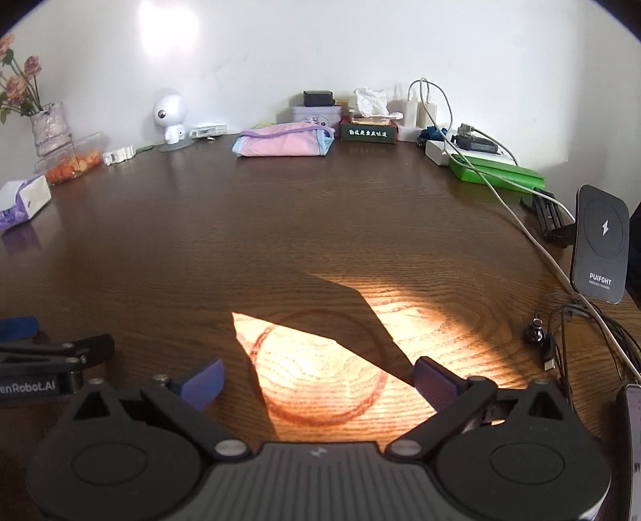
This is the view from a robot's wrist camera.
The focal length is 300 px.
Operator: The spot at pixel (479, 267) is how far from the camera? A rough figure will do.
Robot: The range from the camera to the spot at pixel (479, 267) is 225 millimetres.
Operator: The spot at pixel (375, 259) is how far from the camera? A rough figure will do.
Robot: The range from the camera to the spot at pixel (375, 259) is 233 millimetres.
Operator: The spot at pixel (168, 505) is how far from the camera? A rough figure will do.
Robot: The range from the camera to the spot at pixel (168, 505) is 36 millimetres.
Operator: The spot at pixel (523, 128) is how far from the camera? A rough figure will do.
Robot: The range from the camera to the spot at pixel (523, 128) is 561 millimetres.
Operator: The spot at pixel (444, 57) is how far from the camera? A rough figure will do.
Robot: The range from the camera to the spot at pixel (444, 57) is 486 millimetres.
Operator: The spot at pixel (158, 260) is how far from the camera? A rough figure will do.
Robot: The range from the camera to the spot at pixel (158, 260) is 239 millimetres.
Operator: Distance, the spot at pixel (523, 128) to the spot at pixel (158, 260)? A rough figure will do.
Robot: The actual distance between the spot at pixel (523, 128) and the spot at pixel (158, 260) is close to 852 millimetres.
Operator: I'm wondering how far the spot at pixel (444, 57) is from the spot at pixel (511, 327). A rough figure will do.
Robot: Straight-line distance, the spot at pixel (511, 327) to the spot at pixel (444, 57): 663 millimetres.
